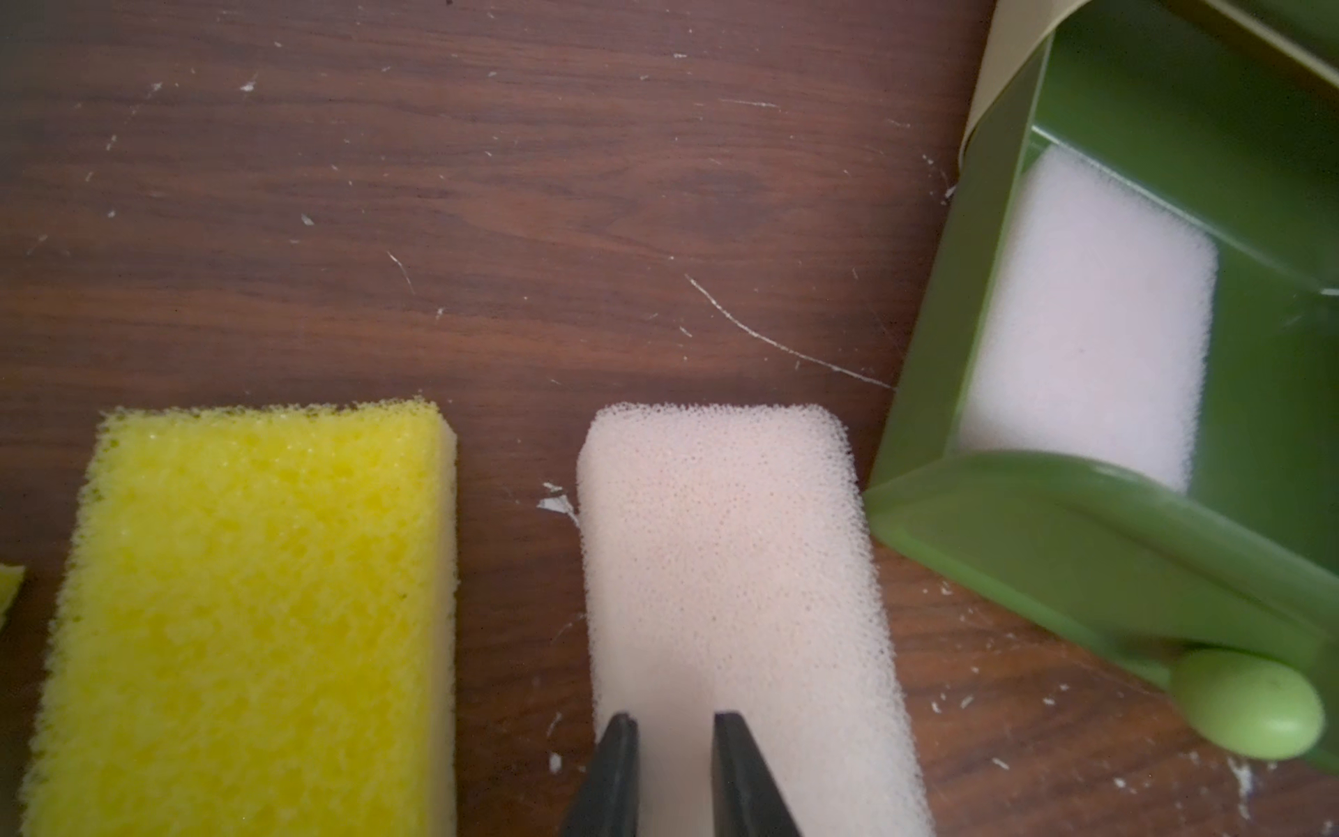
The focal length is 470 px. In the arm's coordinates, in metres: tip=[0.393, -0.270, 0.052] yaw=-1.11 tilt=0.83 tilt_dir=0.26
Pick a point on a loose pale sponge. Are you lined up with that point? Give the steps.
Loose pale sponge: at (723, 582)
Spot straight below the gripper: (662, 713)
Offset right in the picture ≈ 0.015 m
Offset up in the picture ≈ 0.026 m
Picture right, in the arm's axes = (cos(yaw), sin(yaw)) = (cos(-1.11), sin(-1.11)) = (0.445, -0.896)
Picture up, in the arm's axes = (-sin(yaw), cos(yaw)) = (0.896, 0.445)
Move = offset right × picture right + offset up × picture up = 0.015 × (0.445, -0.896) + 0.026 × (0.896, 0.445) = (0.030, -0.002) m
New position = tip + move = (0.393, -0.270) + (0.030, -0.002) = (0.423, -0.272) m
Distance to move = √(0.030² + (-0.002)²) = 0.030 m
Lined up (within 0.02 m)? 0.030 ≥ 0.02, so no
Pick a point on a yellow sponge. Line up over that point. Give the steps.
Yellow sponge: at (254, 616)
Spot straight below the gripper: (662, 713)
Offset right in the picture ≈ -0.085 m
Offset up in the picture ≈ 0.019 m
Picture right, in the arm's axes = (cos(yaw), sin(yaw)) = (cos(-1.11), sin(-1.11)) = (0.445, -0.896)
Picture up, in the arm's axes = (-sin(yaw), cos(yaw)) = (0.896, 0.445)
Move = offset right × picture right + offset up × picture up = -0.085 × (0.445, -0.896) + 0.019 × (0.896, 0.445) = (-0.021, 0.085) m
New position = tip + move = (0.393, -0.270) + (-0.021, 0.085) = (0.372, -0.185) m
Distance to move = √((-0.021)² + 0.085²) = 0.088 m
Lined up before the move (within 0.02 m)? 0.088 ≥ 0.02, so no
